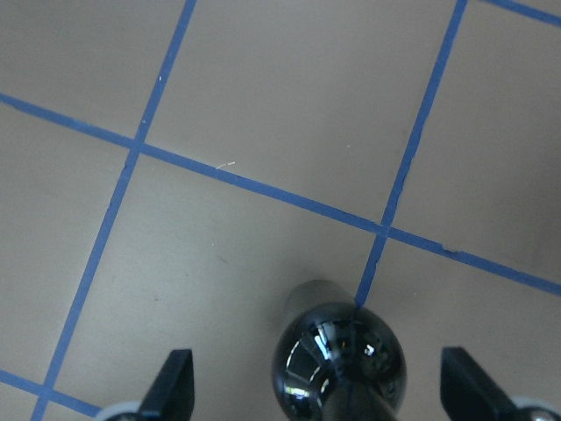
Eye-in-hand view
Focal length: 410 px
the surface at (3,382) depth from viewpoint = 36.9 centimetres
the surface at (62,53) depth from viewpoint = 38.6 centimetres
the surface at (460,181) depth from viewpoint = 37.1 centimetres
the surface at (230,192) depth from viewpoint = 37.5 centimetres
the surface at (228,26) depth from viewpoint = 38.4 centimetres
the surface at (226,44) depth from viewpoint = 38.3 centimetres
